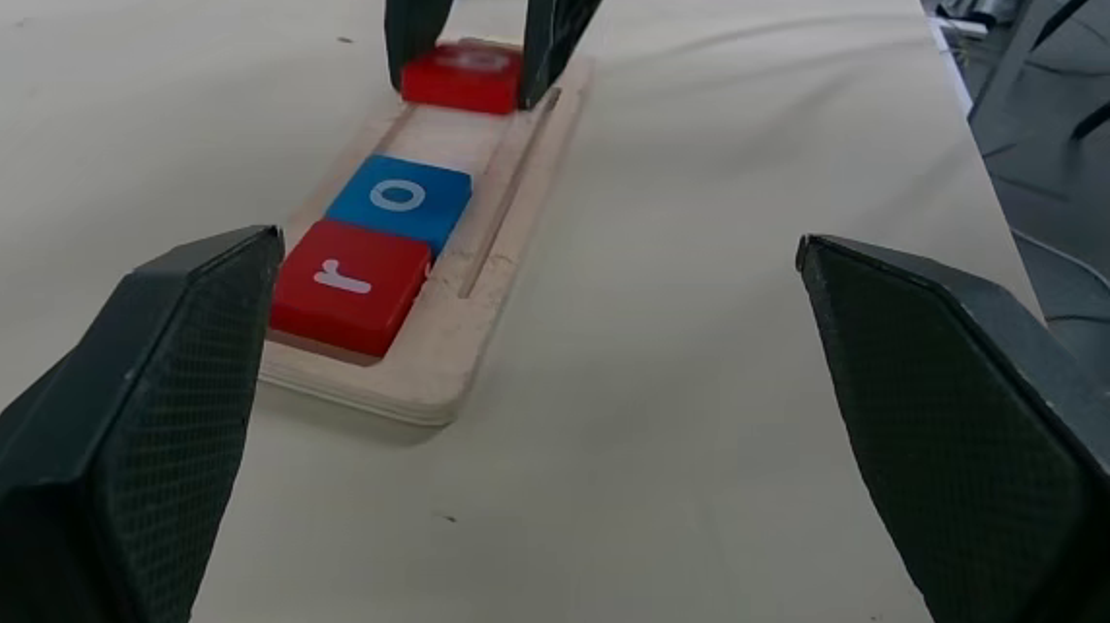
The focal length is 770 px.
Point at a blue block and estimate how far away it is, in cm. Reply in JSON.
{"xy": [396, 196], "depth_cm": 21.3}
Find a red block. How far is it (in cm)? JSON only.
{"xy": [348, 282], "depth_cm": 18.3}
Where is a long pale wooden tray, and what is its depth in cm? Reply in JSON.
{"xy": [418, 385], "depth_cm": 17.0}
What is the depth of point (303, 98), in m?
0.28
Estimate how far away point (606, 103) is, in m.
0.29
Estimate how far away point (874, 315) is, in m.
0.09
